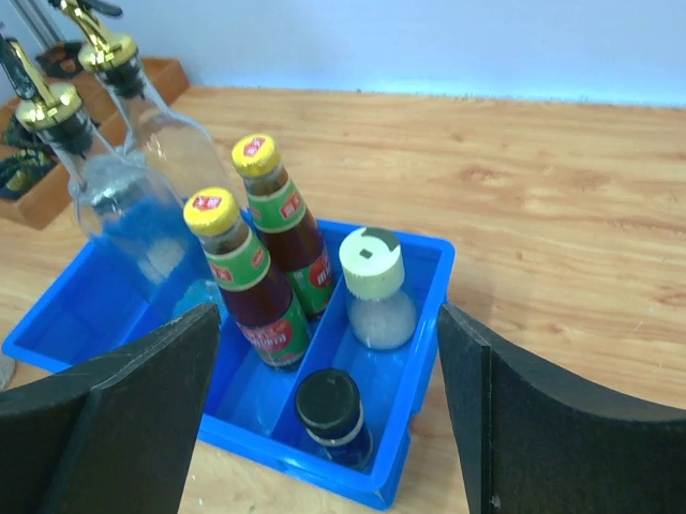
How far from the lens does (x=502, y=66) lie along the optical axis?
60.3cm

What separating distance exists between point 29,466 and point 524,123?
61.0 centimetres

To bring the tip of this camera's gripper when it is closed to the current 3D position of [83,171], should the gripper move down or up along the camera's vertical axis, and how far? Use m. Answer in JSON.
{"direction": "up", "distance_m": 0.071}

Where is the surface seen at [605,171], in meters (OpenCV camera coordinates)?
(0.287, -0.093, 0.500)

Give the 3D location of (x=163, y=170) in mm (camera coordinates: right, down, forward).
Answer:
(-125, -60, 322)

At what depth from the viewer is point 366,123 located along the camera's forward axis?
633mm

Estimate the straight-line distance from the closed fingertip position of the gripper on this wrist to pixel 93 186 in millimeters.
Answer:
213

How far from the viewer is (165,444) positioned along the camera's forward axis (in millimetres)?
106

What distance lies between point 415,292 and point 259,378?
15.9 centimetres

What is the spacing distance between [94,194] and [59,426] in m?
0.26

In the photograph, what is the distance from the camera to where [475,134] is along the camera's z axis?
0.58m

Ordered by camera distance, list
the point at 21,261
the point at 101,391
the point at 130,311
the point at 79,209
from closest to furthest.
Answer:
the point at 101,391 < the point at 79,209 < the point at 130,311 < the point at 21,261

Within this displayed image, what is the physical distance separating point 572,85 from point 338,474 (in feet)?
1.83

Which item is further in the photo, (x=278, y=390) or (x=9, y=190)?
(x=9, y=190)

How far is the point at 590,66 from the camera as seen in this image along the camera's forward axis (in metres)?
0.57

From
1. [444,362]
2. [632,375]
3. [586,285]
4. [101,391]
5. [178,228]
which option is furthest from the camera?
[586,285]

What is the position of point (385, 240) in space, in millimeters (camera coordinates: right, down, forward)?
(32, -13, 346)

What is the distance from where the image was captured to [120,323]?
0.49m

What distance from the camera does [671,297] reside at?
0.40 meters

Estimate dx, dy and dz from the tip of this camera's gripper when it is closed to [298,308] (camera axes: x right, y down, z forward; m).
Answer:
(-0.031, 0.023, 0.225)

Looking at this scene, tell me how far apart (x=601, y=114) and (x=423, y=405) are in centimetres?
42.8

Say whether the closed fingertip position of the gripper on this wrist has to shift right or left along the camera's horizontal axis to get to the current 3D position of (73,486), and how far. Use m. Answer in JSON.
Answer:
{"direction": "left", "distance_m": 0.037}

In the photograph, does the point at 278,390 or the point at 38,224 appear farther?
the point at 38,224

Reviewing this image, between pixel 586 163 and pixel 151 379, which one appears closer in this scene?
pixel 151 379

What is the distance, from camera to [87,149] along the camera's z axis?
0.27 metres

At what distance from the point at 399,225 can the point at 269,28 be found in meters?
0.39

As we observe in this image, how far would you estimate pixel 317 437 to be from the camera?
0.29 metres
